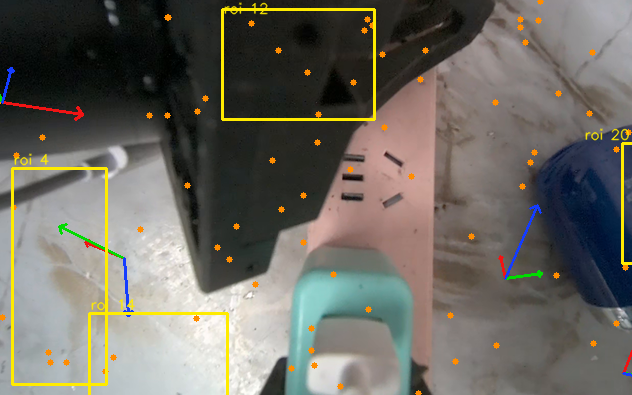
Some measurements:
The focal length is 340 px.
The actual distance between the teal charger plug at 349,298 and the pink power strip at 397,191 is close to 5.0 centimeters.
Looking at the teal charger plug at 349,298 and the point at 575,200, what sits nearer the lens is the teal charger plug at 349,298.
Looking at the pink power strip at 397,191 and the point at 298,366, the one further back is the pink power strip at 397,191.
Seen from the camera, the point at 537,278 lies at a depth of 14.7 centimeters.
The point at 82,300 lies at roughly 15.7 centimeters from the camera.
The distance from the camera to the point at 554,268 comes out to 14.7 centimeters.
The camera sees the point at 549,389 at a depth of 14.7 centimeters.
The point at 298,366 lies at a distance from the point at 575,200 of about 11.9 centimeters.
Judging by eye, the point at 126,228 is 15.6 centimeters from the camera.
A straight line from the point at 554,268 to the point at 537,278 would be 0.9 centimeters long.
